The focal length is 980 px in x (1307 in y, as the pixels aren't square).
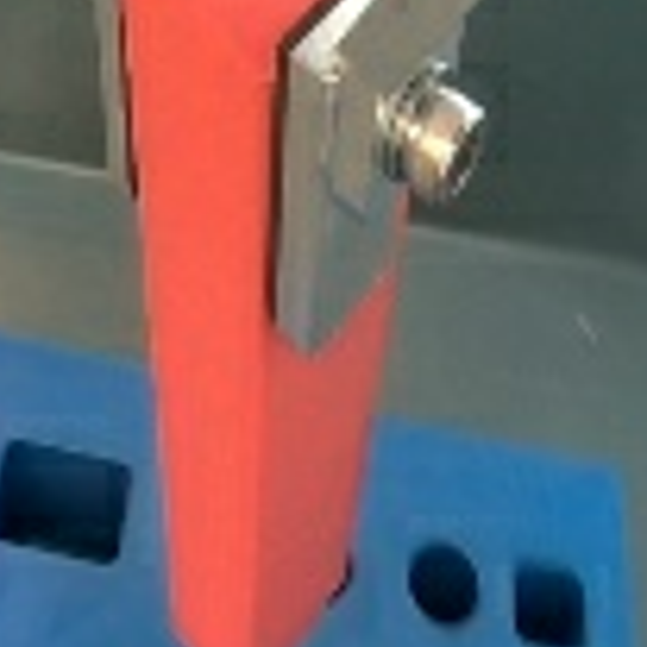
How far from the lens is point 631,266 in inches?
18.16

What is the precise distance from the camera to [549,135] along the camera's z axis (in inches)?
16.98

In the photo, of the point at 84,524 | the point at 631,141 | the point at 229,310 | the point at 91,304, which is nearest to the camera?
the point at 229,310

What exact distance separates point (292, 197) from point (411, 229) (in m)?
0.33

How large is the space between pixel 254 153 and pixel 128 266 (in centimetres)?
30.6

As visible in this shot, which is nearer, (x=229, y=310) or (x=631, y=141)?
(x=229, y=310)

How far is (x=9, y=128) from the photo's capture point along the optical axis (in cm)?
43.1

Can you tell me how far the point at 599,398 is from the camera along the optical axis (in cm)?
42.3

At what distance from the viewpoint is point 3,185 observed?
42.9 cm

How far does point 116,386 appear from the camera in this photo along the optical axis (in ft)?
1.08

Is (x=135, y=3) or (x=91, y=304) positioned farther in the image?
(x=91, y=304)

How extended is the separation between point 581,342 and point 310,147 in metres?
0.34

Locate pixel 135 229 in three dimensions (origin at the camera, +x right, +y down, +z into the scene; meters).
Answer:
(-0.083, -0.031, 0.428)

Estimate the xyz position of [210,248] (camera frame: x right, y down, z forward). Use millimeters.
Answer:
(-16, -8, 139)

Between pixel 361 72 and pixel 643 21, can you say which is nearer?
pixel 361 72

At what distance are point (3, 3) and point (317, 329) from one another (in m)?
0.31

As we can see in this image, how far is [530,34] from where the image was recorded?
41.0 centimetres

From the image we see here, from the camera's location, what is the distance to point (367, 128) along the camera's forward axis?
115 mm

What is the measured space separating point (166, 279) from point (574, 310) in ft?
1.06

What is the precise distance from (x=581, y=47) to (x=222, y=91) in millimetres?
321

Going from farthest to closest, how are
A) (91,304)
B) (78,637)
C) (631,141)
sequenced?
1. (631,141)
2. (91,304)
3. (78,637)

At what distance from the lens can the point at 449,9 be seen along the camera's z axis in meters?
0.11

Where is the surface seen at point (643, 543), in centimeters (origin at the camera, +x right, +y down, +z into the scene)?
(12.2, 6.4, 39.2)
